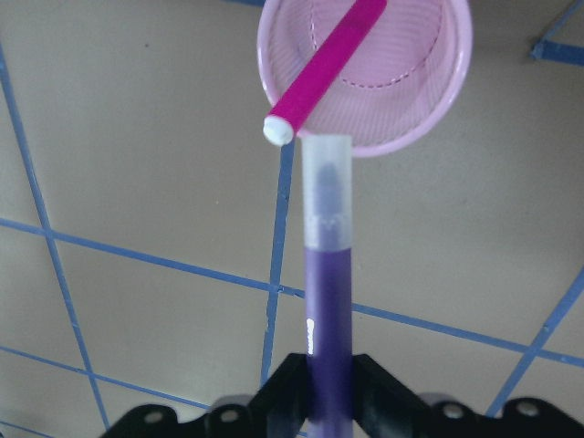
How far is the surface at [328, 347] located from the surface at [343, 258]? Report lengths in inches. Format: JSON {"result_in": 1.1}
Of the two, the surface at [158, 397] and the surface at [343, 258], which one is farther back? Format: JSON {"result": "surface at [158, 397]"}
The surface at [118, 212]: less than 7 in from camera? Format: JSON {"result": false}
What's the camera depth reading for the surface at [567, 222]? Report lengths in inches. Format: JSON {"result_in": 11.4}
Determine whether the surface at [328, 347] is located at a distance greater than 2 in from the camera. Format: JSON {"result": true}
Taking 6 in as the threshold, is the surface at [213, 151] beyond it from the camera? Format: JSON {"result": true}
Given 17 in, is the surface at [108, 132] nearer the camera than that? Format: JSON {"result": true}
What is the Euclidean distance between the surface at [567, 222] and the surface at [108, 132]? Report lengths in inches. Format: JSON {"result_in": 13.7}
